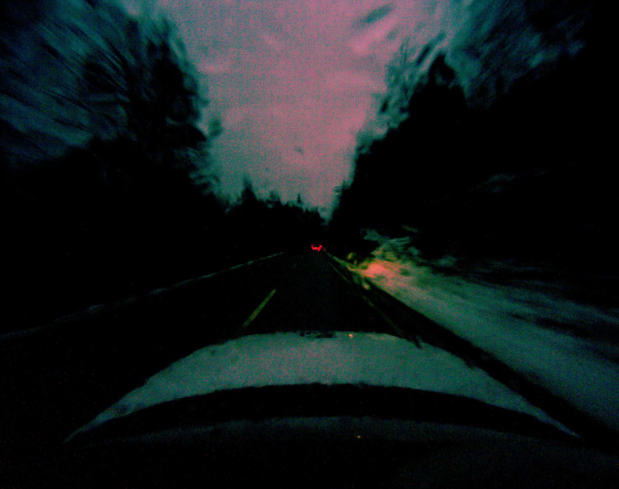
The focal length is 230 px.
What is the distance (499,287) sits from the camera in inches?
209

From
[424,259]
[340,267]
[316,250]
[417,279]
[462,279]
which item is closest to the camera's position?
[462,279]

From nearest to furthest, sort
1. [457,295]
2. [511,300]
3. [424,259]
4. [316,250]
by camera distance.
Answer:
[511,300], [457,295], [424,259], [316,250]

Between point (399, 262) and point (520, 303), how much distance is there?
24.7ft

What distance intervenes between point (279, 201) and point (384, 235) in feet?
145

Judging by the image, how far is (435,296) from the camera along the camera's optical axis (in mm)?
6508

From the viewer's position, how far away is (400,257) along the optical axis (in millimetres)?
12253

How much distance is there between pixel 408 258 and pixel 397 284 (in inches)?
134

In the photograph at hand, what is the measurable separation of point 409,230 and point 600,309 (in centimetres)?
1367

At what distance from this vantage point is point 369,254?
45.5 ft

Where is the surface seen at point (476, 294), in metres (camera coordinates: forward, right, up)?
(5.58, 3.91, -1.22)

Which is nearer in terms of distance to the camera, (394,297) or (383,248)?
(394,297)

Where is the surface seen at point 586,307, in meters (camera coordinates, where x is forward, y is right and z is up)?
(3.58, 4.22, -0.99)

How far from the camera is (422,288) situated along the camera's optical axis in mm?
7514

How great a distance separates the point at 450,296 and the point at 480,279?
911mm

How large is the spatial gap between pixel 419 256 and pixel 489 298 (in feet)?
18.8

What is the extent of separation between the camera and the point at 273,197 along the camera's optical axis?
61878 mm

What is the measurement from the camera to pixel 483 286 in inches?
225

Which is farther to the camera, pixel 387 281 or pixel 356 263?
pixel 356 263

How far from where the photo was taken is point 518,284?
499 centimetres

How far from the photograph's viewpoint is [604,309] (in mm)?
3420

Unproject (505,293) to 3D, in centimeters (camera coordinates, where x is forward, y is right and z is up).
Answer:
(504, 417, -107)

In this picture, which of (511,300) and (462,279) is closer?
(511,300)
